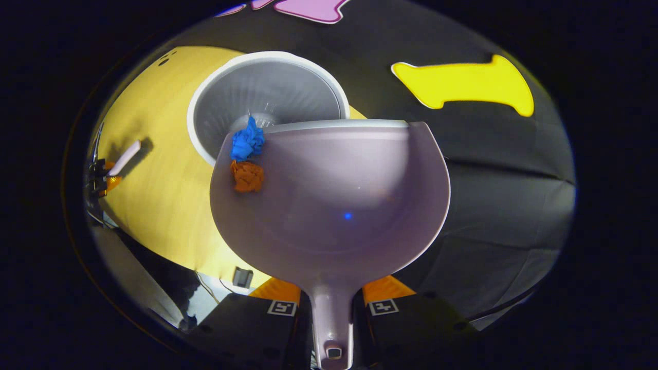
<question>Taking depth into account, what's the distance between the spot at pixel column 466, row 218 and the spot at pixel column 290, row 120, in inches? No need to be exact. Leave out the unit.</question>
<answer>25</answer>
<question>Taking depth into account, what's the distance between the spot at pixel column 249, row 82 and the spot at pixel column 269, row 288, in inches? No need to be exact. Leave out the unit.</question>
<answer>13</answer>
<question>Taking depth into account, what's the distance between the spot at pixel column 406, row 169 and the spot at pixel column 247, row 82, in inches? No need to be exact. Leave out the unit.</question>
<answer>12</answer>
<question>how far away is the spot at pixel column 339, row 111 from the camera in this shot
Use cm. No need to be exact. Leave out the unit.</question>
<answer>24</answer>
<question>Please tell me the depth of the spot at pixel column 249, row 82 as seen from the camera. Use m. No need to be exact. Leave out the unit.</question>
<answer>0.21</answer>
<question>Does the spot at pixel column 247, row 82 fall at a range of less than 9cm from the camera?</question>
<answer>no</answer>
